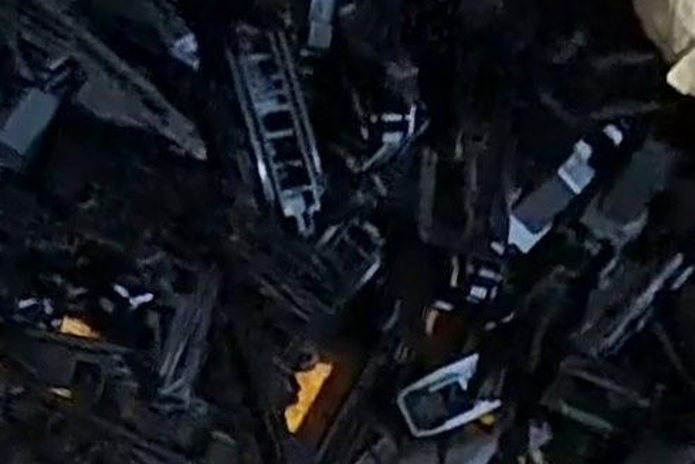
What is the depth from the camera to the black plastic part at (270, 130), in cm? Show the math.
Opposite edges: (252, 27), (307, 235)
True size across the view ~ 6.6 cm
Apparent size = sqrt((307 - 252)**2 + (235 - 27)**2) = 215 px
Focal length ~ 1110 px
Depth = focal length * true size / apparent size = 1110 * 6.6 / 215 = 34.1 cm
